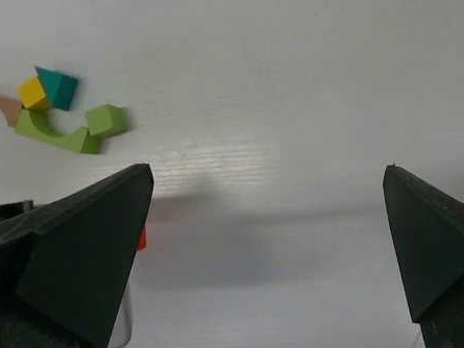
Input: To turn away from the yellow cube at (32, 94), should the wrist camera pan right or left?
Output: right
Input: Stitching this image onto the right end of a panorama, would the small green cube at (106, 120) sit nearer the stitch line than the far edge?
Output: yes
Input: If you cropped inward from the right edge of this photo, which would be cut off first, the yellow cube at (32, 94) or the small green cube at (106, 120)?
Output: the small green cube
